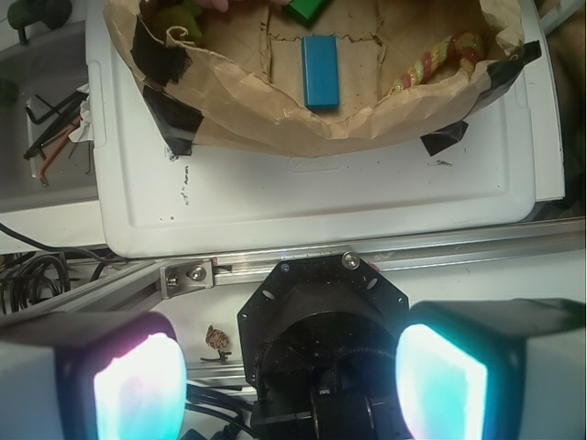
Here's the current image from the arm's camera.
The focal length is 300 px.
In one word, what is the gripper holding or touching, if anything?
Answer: Nothing
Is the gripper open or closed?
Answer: The gripper is open, with a wide gap between its two fingers.
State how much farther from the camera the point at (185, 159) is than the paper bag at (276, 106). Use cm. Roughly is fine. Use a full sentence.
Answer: The point at (185, 159) is farther from the camera than the paper bag at (276, 106) by 14cm.
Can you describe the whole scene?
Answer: An open brown paper bag patched with black tape sits on a white plastic surface, with a blue block, part of a green block and a twisted red and yellow rope inside. To the left is a grey tray holding hex keys and other tools, with black cables below it. Metal rails and a black mechanical part run across the lower area, and two glowing gripper fingers show at the bottom.
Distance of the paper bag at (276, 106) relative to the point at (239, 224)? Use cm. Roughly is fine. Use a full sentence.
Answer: The point at (239, 224) and the paper bag at (276, 106) sit about 16cm from each other.
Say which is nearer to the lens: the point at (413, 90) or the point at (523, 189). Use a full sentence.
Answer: Comparing the point at (413, 90) and the point at (523, 189), the smaller distance from the camera belongs to the point at (413, 90).
